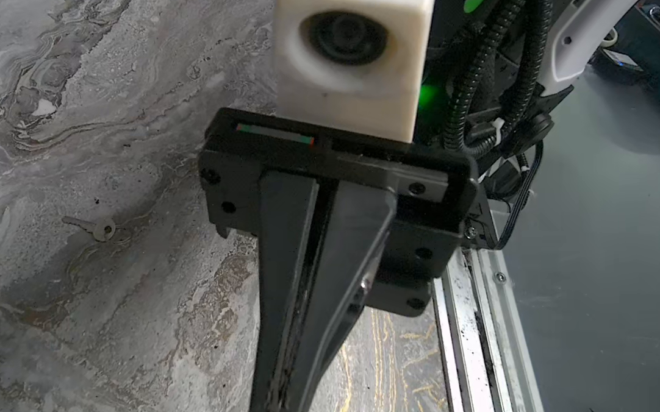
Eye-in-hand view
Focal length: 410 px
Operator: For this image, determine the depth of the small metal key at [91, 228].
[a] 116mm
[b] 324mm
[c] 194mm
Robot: b
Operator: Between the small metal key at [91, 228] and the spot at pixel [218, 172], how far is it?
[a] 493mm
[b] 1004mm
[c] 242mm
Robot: c
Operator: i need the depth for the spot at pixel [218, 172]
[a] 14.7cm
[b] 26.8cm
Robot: a
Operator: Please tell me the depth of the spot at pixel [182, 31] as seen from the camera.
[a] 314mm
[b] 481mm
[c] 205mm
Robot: b
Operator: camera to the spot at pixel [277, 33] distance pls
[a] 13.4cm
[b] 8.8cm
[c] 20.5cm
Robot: b
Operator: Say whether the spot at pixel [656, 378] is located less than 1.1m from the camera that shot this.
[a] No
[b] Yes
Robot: b
